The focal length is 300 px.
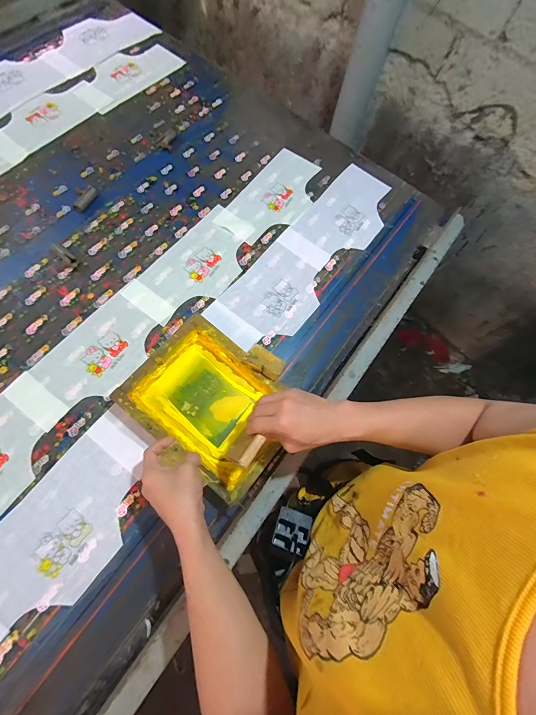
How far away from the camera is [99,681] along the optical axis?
45.2cm

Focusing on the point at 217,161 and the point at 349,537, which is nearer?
the point at 349,537

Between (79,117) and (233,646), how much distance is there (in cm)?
109.3

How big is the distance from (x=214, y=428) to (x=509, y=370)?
1596 mm

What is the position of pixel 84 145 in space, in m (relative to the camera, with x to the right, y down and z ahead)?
(-0.438, -0.508, 0.722)

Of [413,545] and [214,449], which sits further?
[214,449]

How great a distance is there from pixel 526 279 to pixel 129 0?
2079 millimetres

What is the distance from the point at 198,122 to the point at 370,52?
2.302 ft

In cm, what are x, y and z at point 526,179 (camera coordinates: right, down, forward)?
(79.3, -54.7, 92.5)

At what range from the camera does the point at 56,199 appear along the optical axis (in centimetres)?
66.5

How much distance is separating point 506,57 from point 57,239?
123.7cm

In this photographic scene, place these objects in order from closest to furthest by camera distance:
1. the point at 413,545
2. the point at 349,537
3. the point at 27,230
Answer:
the point at 413,545 → the point at 349,537 → the point at 27,230

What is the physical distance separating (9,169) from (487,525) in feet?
3.410

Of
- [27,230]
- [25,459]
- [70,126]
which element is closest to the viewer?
[25,459]

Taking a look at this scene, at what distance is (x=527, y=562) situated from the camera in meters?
0.192

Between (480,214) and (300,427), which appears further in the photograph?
(480,214)

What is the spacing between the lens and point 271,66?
1.259m

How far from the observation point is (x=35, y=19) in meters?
0.875

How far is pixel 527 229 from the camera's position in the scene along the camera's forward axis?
101.9 cm

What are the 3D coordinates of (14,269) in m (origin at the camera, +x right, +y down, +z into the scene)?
(-0.509, -0.176, 0.604)

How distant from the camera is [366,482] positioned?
1.369ft

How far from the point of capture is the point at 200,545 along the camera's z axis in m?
0.364

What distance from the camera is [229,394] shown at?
0.551m
